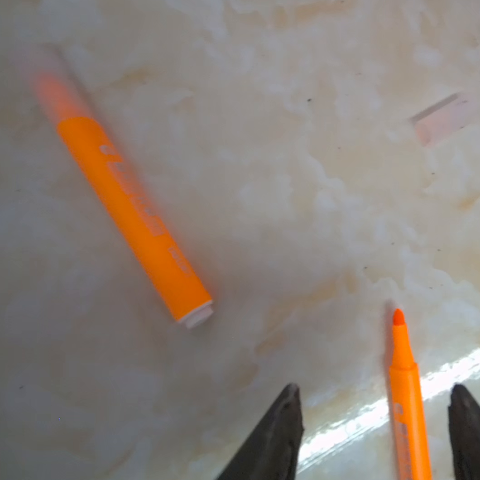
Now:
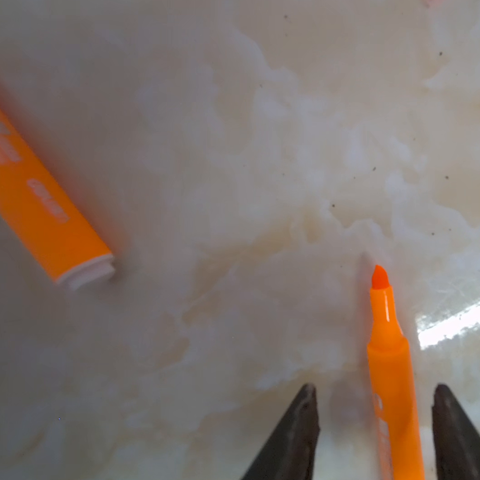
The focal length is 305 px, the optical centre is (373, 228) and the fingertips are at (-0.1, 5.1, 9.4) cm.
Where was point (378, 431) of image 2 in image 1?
[397, 432]
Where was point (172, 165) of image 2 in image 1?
[258, 239]
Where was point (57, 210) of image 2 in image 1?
[183, 269]
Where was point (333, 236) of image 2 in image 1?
[365, 288]
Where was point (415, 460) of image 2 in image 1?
[424, 460]
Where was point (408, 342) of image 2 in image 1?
[417, 365]
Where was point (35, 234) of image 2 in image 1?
[169, 286]
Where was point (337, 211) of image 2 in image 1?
[368, 271]
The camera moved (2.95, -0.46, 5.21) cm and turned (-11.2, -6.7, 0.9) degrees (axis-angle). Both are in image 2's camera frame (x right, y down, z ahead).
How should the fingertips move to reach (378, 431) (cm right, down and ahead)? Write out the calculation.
In image 1: (397, 432)
Lens distortion: small
Corrected for the turn = (397, 432) rotated by (11.2, 6.7, -0.9) degrees = (432, 357)
Parallax in y = 357 - 431 = -74 px
Pixels from centre = 357 - 228 = 129 px
Depth = (focal length * move down - pixels from centre * move ahead) / parallax = (305 * (-0.46) - 129 * 5.21) / (-74) = (-140.3 - 672.09) / (-74) = -812.39 / (-74) = 11.0 cm
Right of the camera: about 0.2 cm
Down from the camera: about 6.9 cm
Offset = (right, down, depth) - fingertips = (0.2, 6.9, 11.0) - (-0.1, 5.1, 9.4) = (0.3, 1.8, 1.6) cm
Between the fingers? no
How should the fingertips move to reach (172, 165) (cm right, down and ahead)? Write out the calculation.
In image 1: (258, 239)
Lens distortion: small
Corrected for the turn = (258, 239) rotated by (11.2, 6.7, -0.9) degrees = (296, 181)
Parallax in x = 296 - 172 = 124 px
Pixels from centre = 296 - 373 = -77 px
Depth = (focal length * move right - pixels from centre * move ahead) / parallax = (305 * 2.95 - (-77) * 5.21) / 124 = (899.75 - (-401.17)) / 124 = 1300.92 / 124 = 10.5 cm
Right of the camera: about -6.9 cm
Down from the camera: about -2.0 cm
Offset = (right, down, depth) - fingertips = (-6.9, -2.0, 10.5) - (-0.1, 5.1, 9.4) = (-6.8, -7.1, 1.1) cm
Between the fingers? no
